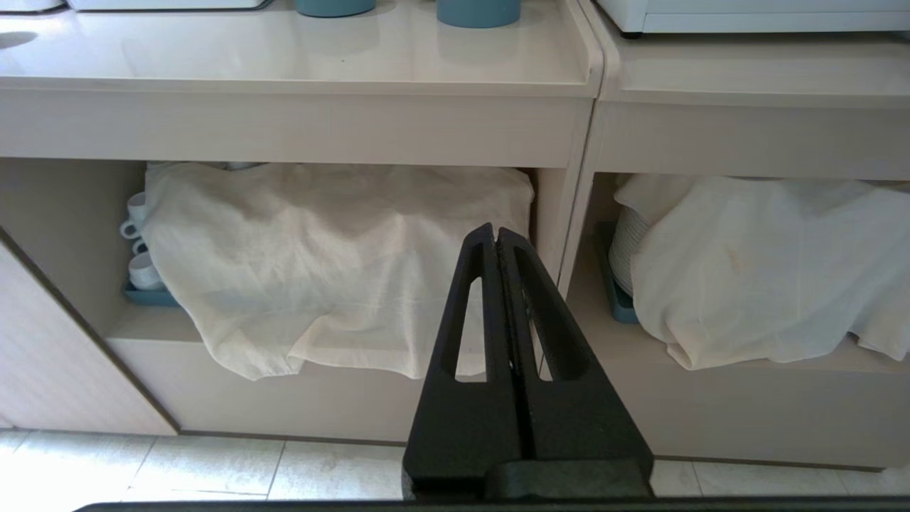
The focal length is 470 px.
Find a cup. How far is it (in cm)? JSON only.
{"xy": [131, 226], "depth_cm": 89.5}
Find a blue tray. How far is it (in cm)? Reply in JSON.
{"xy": [621, 301], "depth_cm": 87.5}
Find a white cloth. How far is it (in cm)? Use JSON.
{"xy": [304, 251], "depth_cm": 80.3}
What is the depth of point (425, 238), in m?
0.776
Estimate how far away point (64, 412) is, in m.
1.042
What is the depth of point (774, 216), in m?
0.706
